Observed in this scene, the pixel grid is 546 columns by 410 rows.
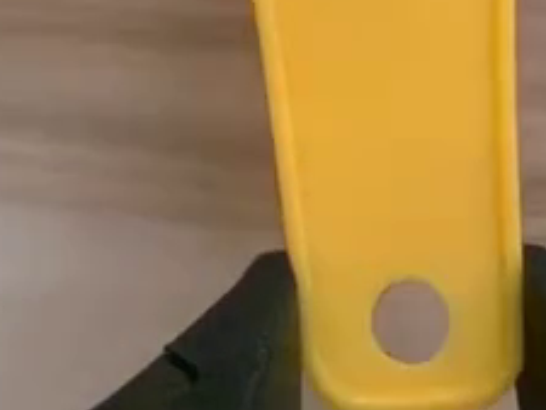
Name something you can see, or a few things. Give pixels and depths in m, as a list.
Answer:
- small yellow plastic measuring cup (391, 52): 0.100 m

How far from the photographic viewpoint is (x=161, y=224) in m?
0.16

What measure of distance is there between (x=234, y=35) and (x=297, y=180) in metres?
0.06

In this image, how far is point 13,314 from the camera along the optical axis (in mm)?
160

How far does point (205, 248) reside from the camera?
158 millimetres

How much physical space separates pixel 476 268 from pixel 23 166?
0.10 metres

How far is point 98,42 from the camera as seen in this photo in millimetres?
154

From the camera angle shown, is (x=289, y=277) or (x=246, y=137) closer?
(x=289, y=277)

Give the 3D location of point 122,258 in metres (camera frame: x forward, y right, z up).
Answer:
(0.159, -0.029, -0.010)

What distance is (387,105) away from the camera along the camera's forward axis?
0.331ft

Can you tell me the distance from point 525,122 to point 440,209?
6.3 cm

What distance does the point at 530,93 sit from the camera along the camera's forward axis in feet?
0.50

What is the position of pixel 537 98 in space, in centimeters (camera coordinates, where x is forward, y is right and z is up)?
(15.3, 5.3, 2.1)

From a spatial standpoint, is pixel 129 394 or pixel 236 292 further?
pixel 236 292

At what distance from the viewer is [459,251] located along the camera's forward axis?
101 mm

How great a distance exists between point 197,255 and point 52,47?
0.05 m

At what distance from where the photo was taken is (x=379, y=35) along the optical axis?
0.10 metres

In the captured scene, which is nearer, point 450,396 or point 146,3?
point 450,396
